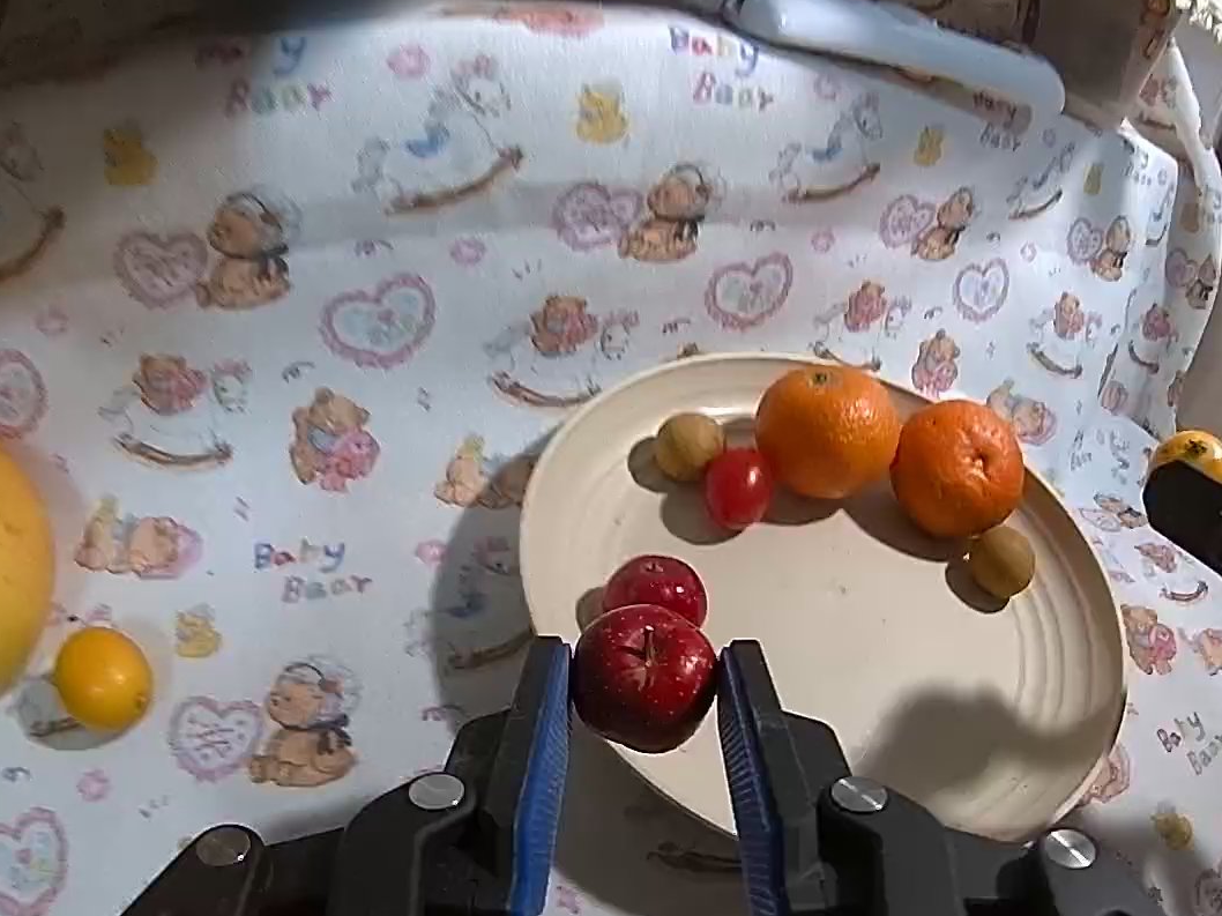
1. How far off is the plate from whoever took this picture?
0.191 metres.
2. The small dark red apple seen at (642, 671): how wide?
0.025 metres.
